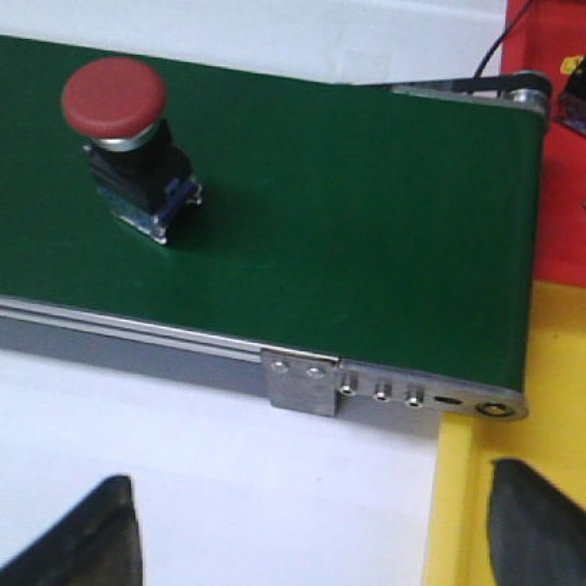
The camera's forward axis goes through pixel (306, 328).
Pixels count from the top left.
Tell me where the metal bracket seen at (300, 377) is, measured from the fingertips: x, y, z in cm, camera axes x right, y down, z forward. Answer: (-0.6, -1.0, 19.8)
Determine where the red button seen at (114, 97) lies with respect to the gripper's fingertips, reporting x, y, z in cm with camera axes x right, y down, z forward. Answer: (-7.3, -11.7, 14.5)
